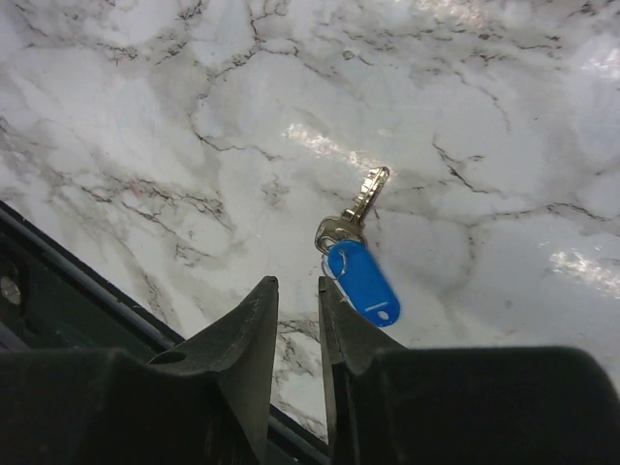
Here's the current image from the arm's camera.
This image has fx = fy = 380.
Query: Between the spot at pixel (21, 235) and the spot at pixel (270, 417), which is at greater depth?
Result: spot at pixel (21, 235)
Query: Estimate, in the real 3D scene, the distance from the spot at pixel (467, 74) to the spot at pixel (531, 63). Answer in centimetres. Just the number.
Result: 2.1
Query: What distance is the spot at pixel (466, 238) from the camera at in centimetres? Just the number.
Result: 16.0
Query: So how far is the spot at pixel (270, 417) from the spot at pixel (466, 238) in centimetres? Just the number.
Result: 19.1
